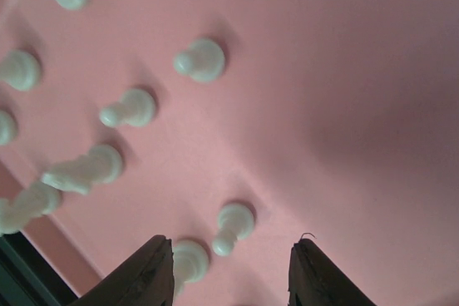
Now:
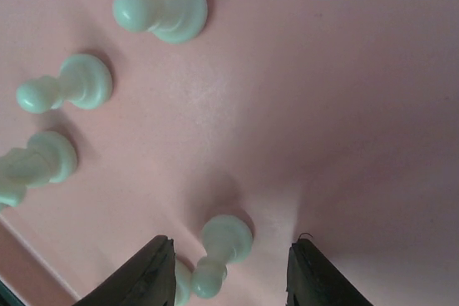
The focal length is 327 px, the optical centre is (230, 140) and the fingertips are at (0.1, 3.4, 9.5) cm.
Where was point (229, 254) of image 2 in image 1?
[237, 234]
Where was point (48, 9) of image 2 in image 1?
[114, 59]
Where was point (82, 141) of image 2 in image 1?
[128, 151]
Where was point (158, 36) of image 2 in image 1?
[192, 77]
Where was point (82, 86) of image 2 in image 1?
[137, 110]
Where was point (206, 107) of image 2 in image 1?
[223, 126]
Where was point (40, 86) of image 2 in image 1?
[114, 108]
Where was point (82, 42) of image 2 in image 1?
[136, 81]
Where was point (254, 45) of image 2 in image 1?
[255, 83]
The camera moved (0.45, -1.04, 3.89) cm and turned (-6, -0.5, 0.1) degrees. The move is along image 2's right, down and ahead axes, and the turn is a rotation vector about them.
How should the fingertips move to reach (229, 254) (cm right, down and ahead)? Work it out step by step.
Match in image 1: (237, 234)
Lens distortion: small
With the camera's turn undone = (237, 234) rotated by (6, 0.5, -0.1) degrees = (240, 198)
Shift in y = 198 - 254 = -56 px
Pixels from centre = 198 - 140 = 58 px
Depth = (focal length × move down - pixels from centre × move ahead) / shift = (327 × (-1.04) - 58 × 3.89) / (-56) = (-340.08 - 225.62) / (-56) = -565.7 / (-56) = 10.1 cm
Right of the camera = (x - centre x) × depth / focal length = (229 - 230) × 10.1 / 327 = 0.0 cm
Down from the camera = (y - centre y) × depth / focal length = (254 - 140) × 10.1 / 327 = 3.5 cm
Offset = (right, down, depth) - fingertips = (0.0, 3.5, 10.1) - (0.1, 3.4, 9.5) = (-0.1, 0.1, 0.6) cm
If I closed now, would that point be between the fingertips? yes
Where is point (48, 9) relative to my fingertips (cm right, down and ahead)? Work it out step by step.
Match in image 1: (114, 59)
Lens distortion: small
With the camera's turn undone = (114, 59) rotated by (6, 0.5, -0.1) degrees = (113, 22)
Shift in x = 113 - 48 = 65 px
Pixels from centre = 113 - 230 = -117 px
Depth = (focal length × move right - pixels from centre × move ahead) / shift = (327 × 0.45 - (-117) × 3.89) / 65 = (147.15 - (-455.13)) / 65 = 602.28 / 65 = 9.3 cm
Right of the camera = (x - centre x) × depth / focal length = (48 - 230) × 9.3 / 327 = -5.2 cm
Down from the camera = (y - centre y) × depth / focal length = (9 - 140) × 9.3 / 327 = -3.7 cm
Offset = (right, down, depth) - fingertips = (-5.2, -3.7, 9.3) - (0.1, 3.4, 9.5) = (-5.3, -7.1, -0.2) cm
If I closed now, would that point be between the fingertips? no
